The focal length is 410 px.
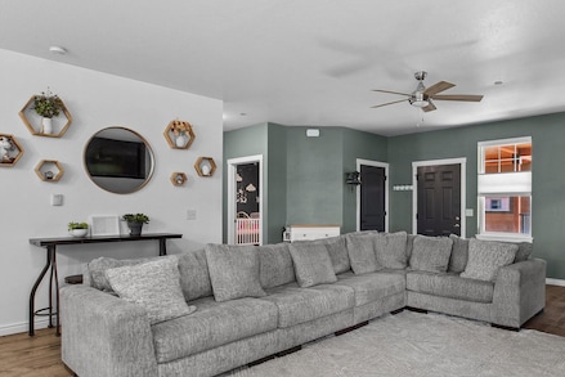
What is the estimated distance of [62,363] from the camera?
324cm

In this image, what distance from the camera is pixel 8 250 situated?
13.3 ft

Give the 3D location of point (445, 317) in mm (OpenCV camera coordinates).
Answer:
(1730, 1360, 4162)

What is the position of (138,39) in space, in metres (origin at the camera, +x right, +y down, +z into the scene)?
(-1.24, -1.29, 3.71)

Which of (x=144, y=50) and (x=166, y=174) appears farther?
(x=166, y=174)

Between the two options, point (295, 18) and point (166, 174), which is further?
point (166, 174)

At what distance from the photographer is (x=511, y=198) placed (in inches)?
259

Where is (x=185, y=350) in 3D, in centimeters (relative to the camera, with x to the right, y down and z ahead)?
(-60, 103, 262)

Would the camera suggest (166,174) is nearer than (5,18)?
No

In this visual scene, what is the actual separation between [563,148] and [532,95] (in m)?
1.42

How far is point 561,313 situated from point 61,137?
226 inches

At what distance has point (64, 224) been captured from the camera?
14.5 feet

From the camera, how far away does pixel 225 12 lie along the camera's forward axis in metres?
3.14

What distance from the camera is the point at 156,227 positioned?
5063 millimetres

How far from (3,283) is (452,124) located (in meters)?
6.60

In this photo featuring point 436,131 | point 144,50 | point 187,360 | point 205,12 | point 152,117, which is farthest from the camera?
point 436,131

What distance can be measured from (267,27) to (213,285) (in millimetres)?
2132

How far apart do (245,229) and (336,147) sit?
2326mm

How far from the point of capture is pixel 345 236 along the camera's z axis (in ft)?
15.8

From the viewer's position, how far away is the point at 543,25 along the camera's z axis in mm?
3119

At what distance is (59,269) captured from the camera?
435cm

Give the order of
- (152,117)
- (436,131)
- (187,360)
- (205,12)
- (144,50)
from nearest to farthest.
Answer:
(187,360), (205,12), (144,50), (152,117), (436,131)

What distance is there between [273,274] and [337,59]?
219cm
